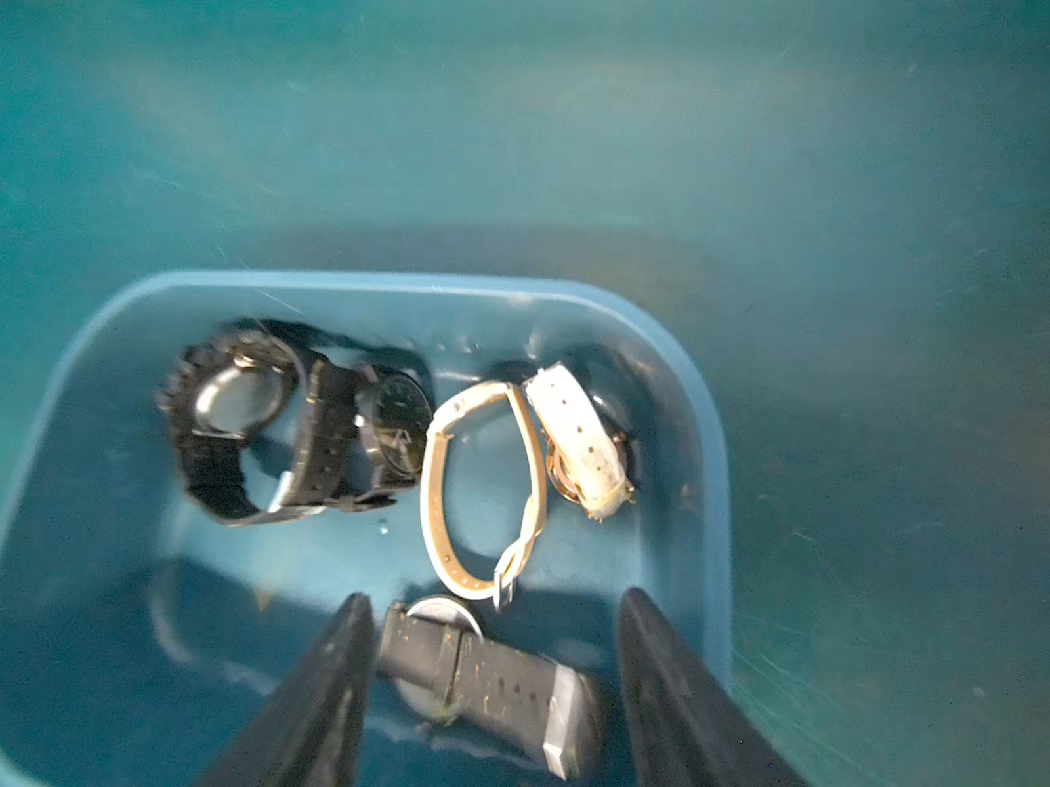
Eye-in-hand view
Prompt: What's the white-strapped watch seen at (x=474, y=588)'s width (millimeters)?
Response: 48 millimetres

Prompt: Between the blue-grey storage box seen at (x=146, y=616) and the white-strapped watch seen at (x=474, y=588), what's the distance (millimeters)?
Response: 150 millimetres

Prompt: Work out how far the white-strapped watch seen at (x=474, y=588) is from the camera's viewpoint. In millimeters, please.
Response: 167 millimetres

